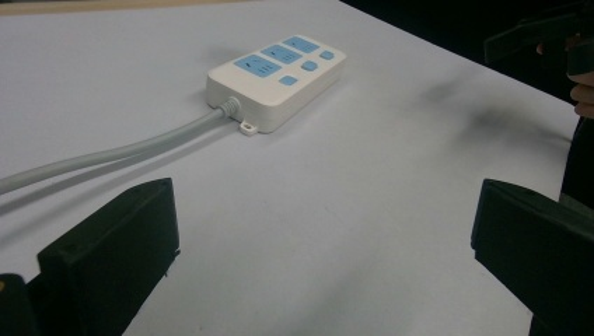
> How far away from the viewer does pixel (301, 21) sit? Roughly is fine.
Approximately 0.48 meters.
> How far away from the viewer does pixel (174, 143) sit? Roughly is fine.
Approximately 0.22 meters.
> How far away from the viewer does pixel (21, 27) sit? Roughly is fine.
Approximately 0.30 meters.
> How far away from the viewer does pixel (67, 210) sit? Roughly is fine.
Approximately 0.17 meters.
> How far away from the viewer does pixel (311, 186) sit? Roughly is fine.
Approximately 0.22 meters.
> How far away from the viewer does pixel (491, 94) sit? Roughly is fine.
Approximately 0.42 meters.
